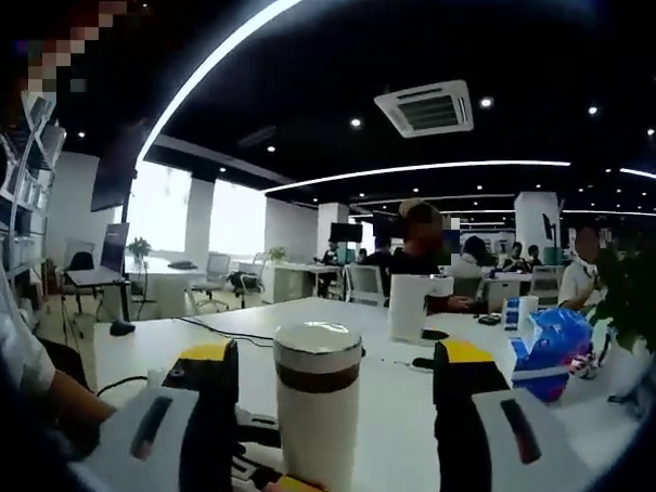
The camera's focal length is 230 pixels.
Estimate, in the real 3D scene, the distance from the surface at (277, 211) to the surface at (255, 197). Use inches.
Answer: 28.6 in
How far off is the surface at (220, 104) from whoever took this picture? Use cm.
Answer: 256.7 cm
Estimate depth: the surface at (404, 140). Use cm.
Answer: 335.1 cm
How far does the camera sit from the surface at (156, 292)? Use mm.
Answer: 2194 mm
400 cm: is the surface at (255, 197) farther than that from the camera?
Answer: yes
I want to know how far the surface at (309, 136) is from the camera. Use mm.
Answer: 3531 mm
